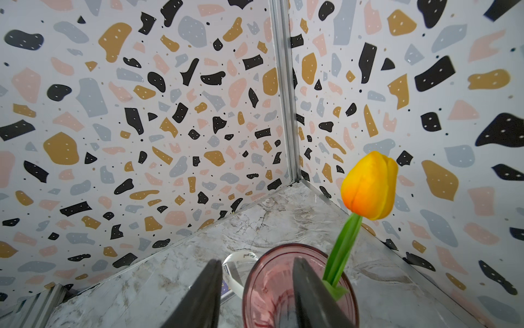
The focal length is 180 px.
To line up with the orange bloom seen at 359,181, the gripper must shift right.
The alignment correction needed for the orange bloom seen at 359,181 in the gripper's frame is 6.5 cm to the right and 2.4 cm up.
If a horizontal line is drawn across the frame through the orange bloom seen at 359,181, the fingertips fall below it.
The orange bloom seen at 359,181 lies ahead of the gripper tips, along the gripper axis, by 4.1 cm.
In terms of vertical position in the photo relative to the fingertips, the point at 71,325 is further down.
